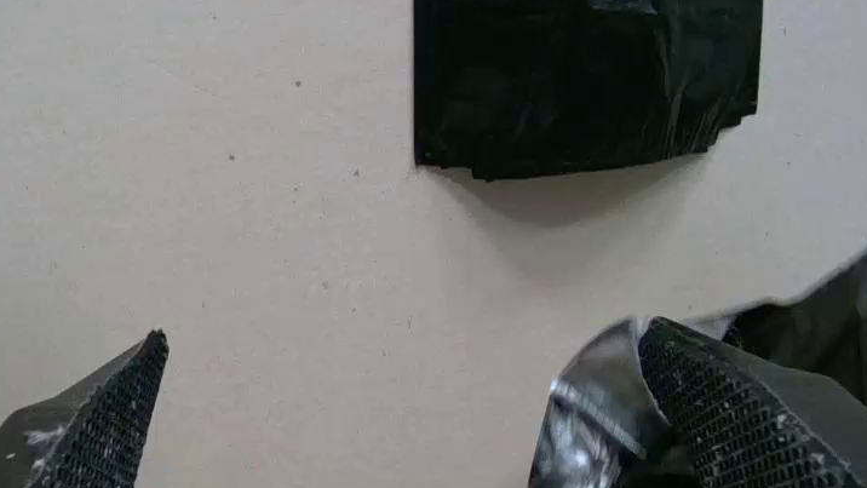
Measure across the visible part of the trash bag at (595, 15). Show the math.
Physical span: about 30.5 cm
Endpoints: (415, 15), (761, 15)
Span in the image = 761 - 415 = 346 px
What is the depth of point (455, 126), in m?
0.507
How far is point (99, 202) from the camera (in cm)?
50.3
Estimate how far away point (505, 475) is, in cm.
60.6
